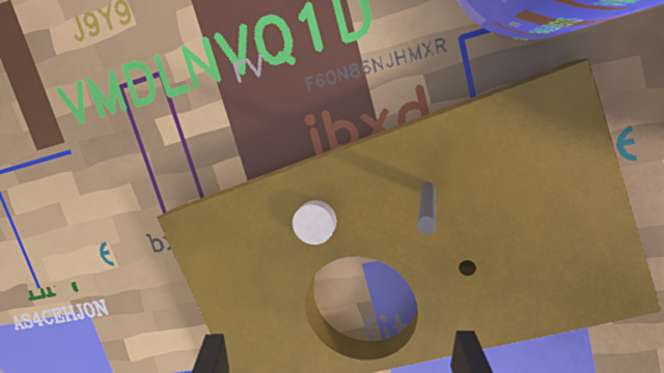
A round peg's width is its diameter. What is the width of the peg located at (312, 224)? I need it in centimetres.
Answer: 1.8 cm
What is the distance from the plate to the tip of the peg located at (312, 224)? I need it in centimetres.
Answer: 0.7 cm
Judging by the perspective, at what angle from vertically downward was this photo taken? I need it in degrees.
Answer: 19 degrees
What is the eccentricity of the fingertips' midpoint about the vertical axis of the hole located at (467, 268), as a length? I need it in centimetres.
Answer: 4.1 cm
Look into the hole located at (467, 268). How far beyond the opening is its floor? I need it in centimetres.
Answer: 1.0 cm
